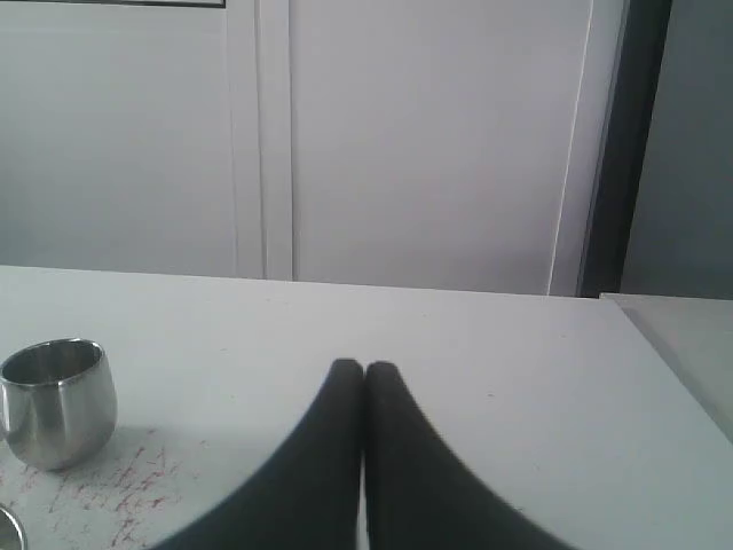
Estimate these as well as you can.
Operator: What depth would a depth sensor at the camera report for the cup at (57,401), in cm? Answer in JSON.
Robot: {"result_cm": 39.0}
Operator: Looking at this photo, what's the depth of pixel (652,481), in cm? Answer in JSON.
Robot: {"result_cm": 43.4}
Operator: Length of the straight line joining pixel (290,248) and the cup at (57,401), in cm? Answer in JSON.
Robot: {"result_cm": 82.9}
Operator: Quick one: depth of pixel (112,336), in cm? Answer in JSON.
Robot: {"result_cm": 63.4}
Operator: how far between pixel (112,336) and pixel (652,481)
Use cm. Answer in JSON.
Robot: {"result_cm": 54.4}
Operator: Depth estimate for pixel (62,387), please. Use cm. Answer in JSON.
Robot: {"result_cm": 39.1}
Operator: If you measured straight from pixel (62,387) to pixel (659,364) with a ruler, what would you get, in cm? Answer in JSON.
Robot: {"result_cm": 55.5}
